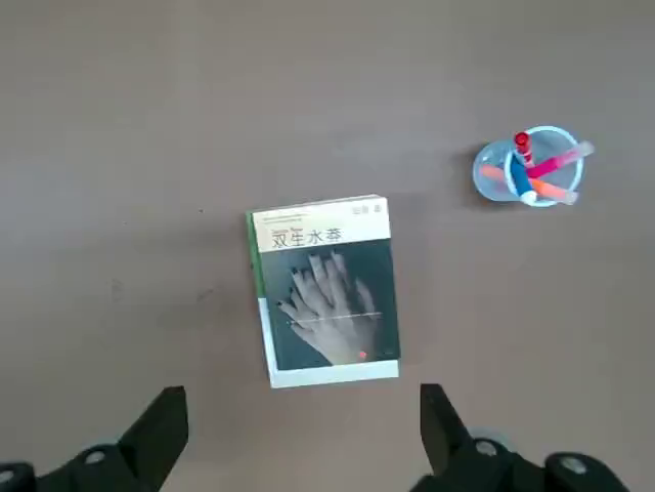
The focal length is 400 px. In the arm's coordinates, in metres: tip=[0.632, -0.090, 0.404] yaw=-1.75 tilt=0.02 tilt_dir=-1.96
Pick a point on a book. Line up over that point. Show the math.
Book: pixel (319, 253)
Where the gripper would land: (316, 258)
Offset right in the image ≈ 0.004 m
Offset up in the image ≈ 0.006 m
Image right, in the arm's axes = (cos(yaw), sin(yaw)) = (cos(-1.75), sin(-1.75)) = (-0.178, -0.984)
Image up, in the arm's axes = (-sin(yaw), cos(yaw)) = (0.984, -0.178)
Move = offset right × image right + offset up × image up = 0.004 × (-0.178, -0.984) + 0.006 × (0.984, -0.178) = (0.005, -0.005) m
Goal = tip + move = (0.632, -0.090) + (0.005, -0.005) = (0.637, -0.095) m
Length of the move = √(0.005² + (-0.005)²) = 0.007 m
Lined up before the move (within 0.02 m)? 0.007 < 0.02, so yes
